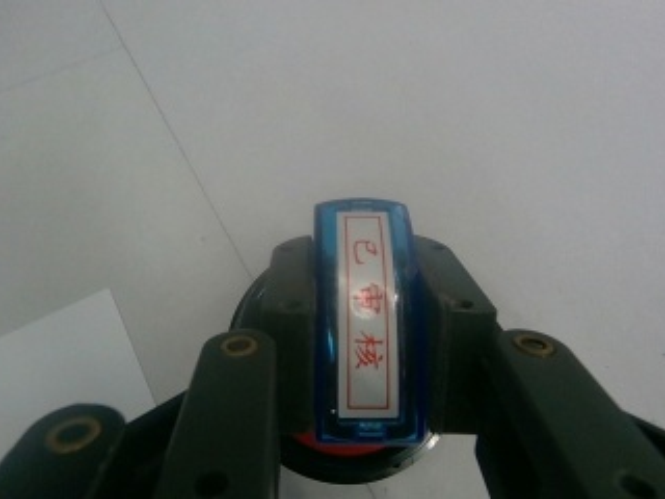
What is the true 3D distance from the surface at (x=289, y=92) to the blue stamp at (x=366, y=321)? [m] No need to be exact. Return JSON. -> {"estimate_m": 0.13}
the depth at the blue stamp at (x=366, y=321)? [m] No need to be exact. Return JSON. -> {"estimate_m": 0.08}
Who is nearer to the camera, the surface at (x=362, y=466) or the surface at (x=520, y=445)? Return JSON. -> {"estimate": "surface at (x=520, y=445)"}
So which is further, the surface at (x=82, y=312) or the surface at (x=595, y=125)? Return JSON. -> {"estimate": "surface at (x=595, y=125)"}
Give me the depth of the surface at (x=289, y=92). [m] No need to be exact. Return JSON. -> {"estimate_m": 0.18}
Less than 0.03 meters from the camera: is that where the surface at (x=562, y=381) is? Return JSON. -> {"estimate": false}
